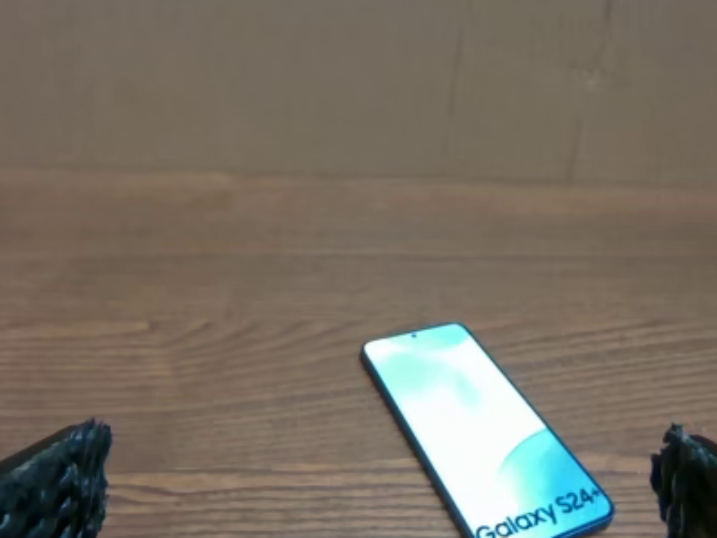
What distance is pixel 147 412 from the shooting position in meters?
0.328

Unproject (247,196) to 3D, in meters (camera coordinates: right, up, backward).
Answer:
(-0.105, 0.069, -0.562)

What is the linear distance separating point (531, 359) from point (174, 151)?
1.334 ft

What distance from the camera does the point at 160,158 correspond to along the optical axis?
1.960 feet

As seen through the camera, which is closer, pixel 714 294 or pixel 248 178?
pixel 714 294

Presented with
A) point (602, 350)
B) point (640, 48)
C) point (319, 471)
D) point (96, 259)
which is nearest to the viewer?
point (319, 471)

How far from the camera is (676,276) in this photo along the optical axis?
1.581ft

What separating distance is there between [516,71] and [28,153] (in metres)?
0.489

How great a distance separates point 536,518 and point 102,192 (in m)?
0.464

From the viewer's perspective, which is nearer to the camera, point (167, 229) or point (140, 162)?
point (167, 229)

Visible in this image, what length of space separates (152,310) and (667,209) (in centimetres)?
50.7

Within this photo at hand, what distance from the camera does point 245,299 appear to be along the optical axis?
0.422 meters

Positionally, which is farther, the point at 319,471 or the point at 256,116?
the point at 256,116

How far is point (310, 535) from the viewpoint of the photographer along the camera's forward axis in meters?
0.270

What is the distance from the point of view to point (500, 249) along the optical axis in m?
0.503

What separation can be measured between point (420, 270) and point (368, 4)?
0.261 metres

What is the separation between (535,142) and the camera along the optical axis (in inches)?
24.05

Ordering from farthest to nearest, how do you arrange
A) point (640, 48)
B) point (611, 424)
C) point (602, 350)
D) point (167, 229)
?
point (640, 48), point (167, 229), point (602, 350), point (611, 424)

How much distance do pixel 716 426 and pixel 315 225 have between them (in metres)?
0.335

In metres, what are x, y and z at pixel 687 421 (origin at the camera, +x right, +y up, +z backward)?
(0.195, -0.090, -0.340)

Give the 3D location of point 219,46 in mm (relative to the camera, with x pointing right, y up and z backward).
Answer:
(-129, 208, -549)

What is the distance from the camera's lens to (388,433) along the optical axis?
32.3cm

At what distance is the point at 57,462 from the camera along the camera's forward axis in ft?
0.279
